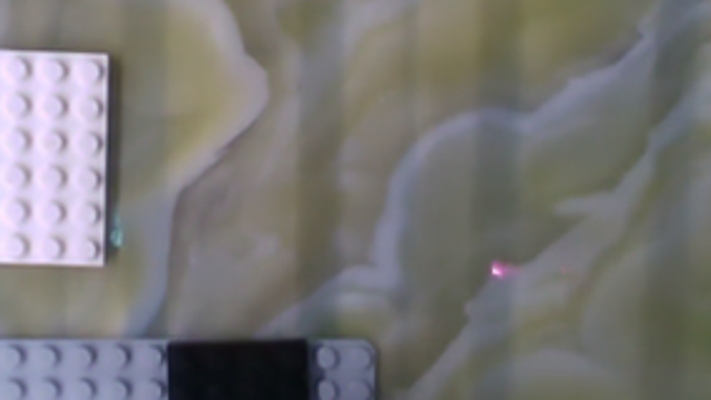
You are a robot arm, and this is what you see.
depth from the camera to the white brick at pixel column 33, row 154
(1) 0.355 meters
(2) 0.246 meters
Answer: 2
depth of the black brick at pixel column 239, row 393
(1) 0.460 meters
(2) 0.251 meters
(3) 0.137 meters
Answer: 2
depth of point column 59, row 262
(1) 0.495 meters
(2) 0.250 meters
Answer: 2
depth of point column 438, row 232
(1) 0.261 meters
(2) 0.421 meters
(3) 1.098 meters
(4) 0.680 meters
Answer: 1
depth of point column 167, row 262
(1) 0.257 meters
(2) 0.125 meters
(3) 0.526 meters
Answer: 1
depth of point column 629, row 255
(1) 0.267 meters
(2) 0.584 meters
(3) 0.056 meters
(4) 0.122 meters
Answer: 1
